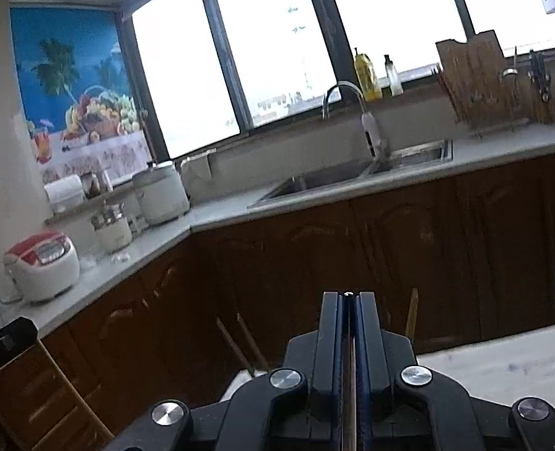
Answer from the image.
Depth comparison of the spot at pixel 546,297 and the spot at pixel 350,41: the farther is the spot at pixel 350,41.
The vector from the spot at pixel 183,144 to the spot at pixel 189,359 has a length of 114.8 cm.
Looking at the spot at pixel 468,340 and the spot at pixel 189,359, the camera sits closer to the spot at pixel 468,340.
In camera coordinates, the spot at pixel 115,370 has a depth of 104.1 cm.
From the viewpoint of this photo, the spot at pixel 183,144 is 199.5 cm away.
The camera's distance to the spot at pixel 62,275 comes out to 106.4 cm.
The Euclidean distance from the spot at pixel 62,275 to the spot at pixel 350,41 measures 147.7 cm.
